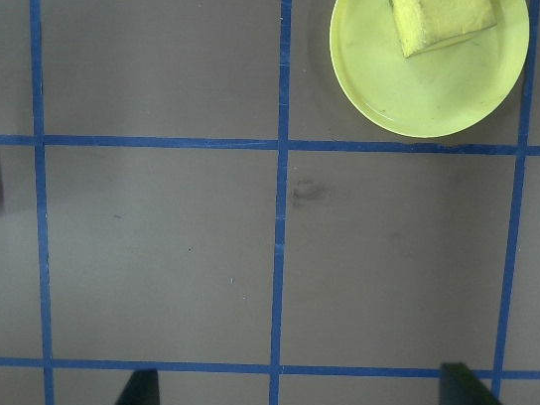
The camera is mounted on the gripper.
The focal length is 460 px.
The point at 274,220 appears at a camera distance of 47 cm.
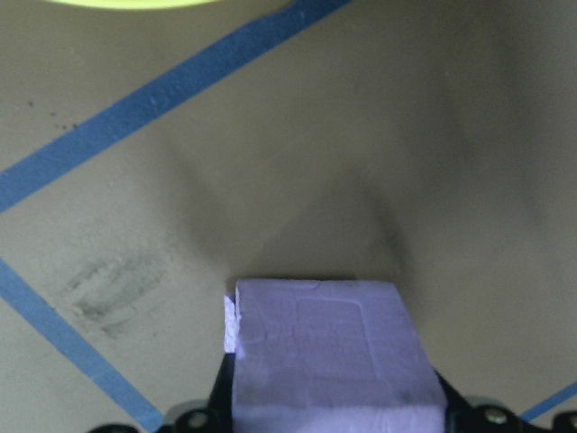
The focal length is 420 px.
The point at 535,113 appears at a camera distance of 16 cm.
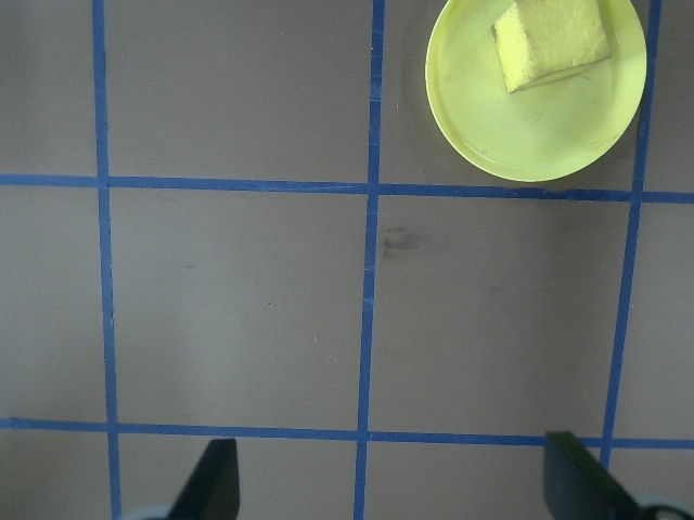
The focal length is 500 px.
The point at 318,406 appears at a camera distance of 48 cm.
